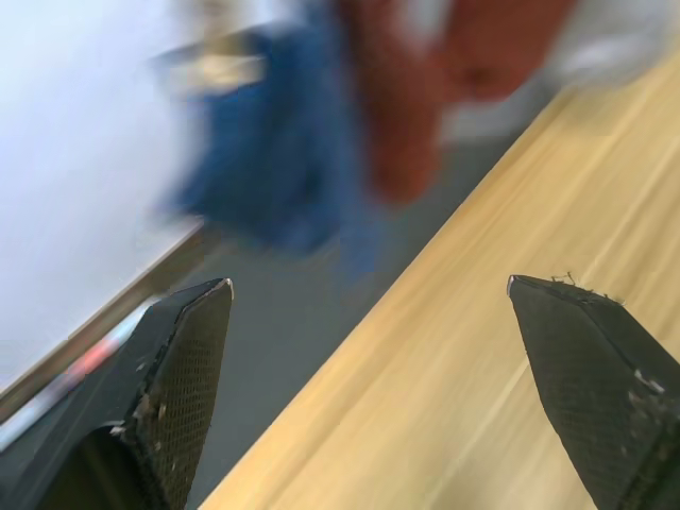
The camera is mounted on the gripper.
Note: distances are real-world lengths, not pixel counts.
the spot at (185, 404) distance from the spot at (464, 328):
8.9 in
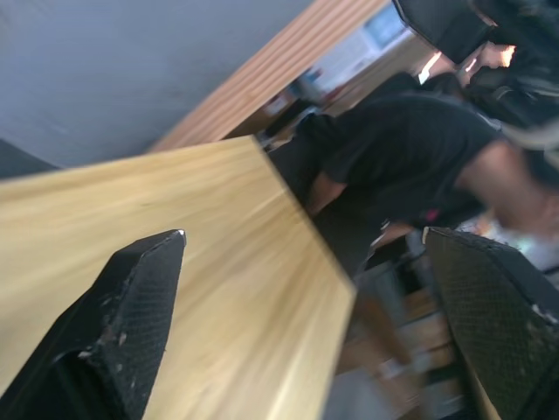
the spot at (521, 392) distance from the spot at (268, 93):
14.4 in
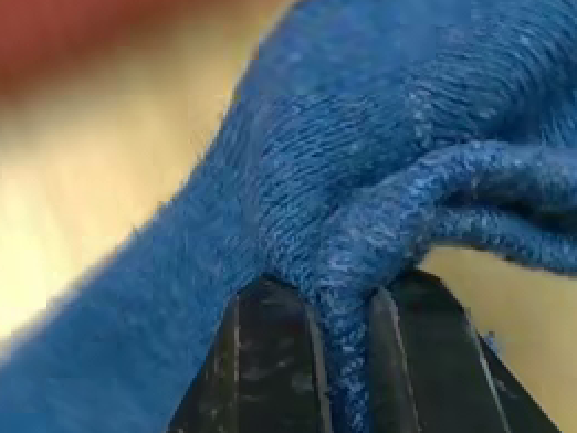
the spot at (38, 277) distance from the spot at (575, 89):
3.5 in
